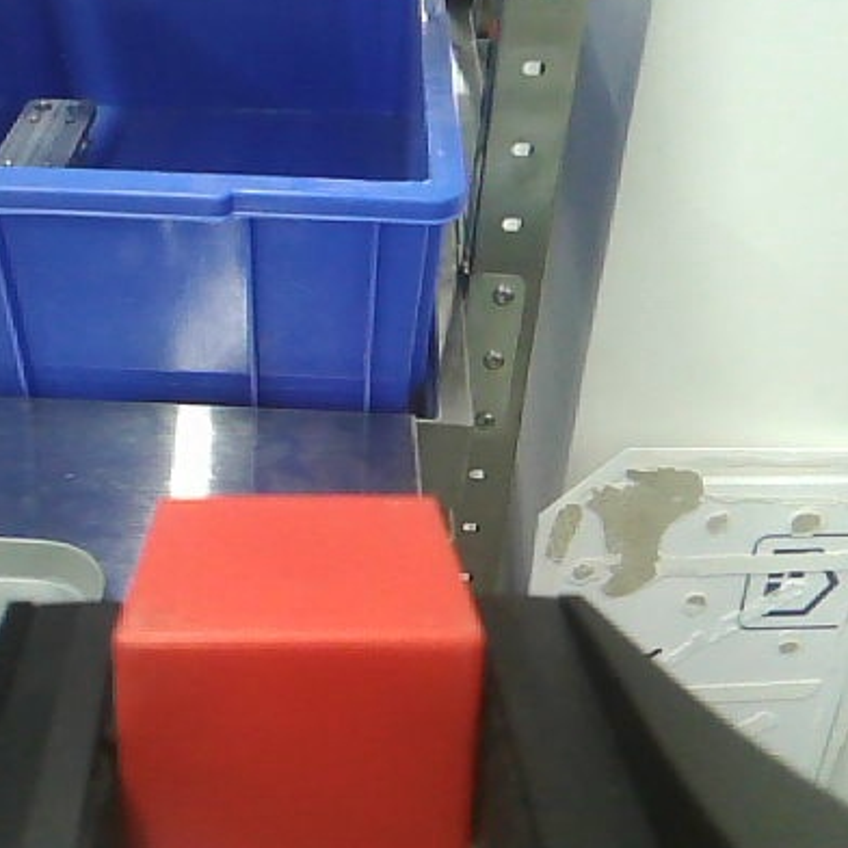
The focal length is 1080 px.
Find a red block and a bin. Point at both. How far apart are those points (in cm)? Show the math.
Red block: at (301, 632), depth ≈ 8.9 cm
Bin: at (234, 245), depth ≈ 55.0 cm
Difference across the image ≈ 9.6 cm
Depth difference = 55.0 − 8.9 = 46.1 cm
Straight-line distance = √(difference across the image² + depth difference²) = √(9.6² + 46.1²) = 47.1 cm
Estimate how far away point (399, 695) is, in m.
0.09
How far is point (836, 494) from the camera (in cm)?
86.2
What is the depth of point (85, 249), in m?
0.56
